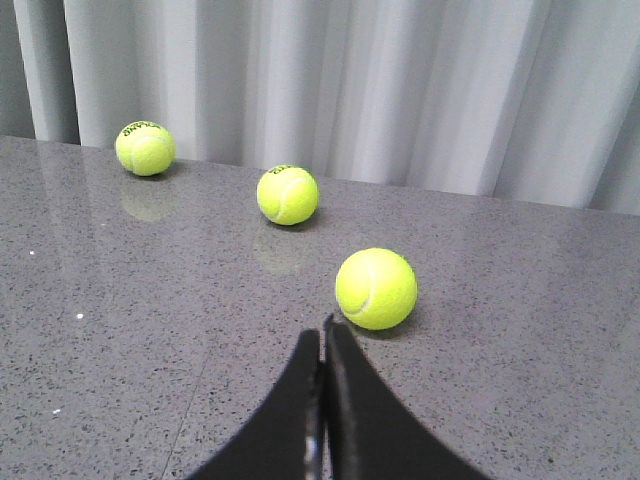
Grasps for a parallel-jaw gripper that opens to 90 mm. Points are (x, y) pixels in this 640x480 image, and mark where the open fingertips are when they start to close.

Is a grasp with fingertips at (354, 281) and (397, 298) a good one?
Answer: No

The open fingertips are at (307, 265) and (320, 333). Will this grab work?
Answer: No

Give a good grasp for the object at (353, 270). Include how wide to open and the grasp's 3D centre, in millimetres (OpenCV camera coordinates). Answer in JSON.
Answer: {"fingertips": [[330, 293], [422, 290]], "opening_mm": 80, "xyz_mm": [49, 52, 403]}

